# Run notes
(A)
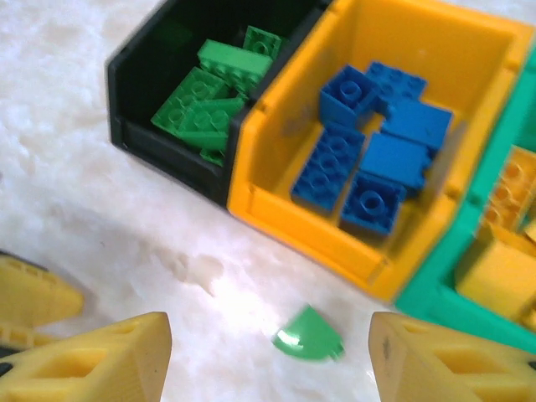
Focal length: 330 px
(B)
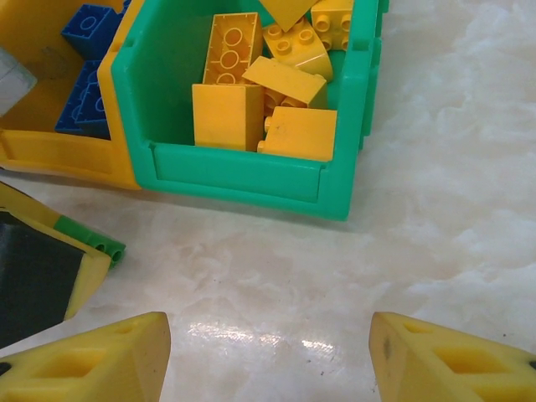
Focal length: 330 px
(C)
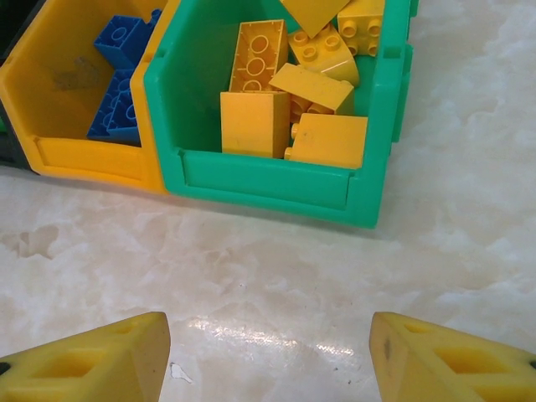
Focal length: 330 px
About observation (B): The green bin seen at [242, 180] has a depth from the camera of 17 cm.
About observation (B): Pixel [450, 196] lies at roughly 18 cm from the camera.
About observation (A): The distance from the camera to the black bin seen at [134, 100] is 26 cm.
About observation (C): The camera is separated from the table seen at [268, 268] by 19 cm.
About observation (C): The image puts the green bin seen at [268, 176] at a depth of 17 cm.
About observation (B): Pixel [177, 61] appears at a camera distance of 19 cm.
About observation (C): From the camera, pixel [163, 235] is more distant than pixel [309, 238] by 3 cm.
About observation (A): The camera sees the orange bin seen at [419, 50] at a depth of 24 cm.
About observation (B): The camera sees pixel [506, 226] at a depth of 16 cm.
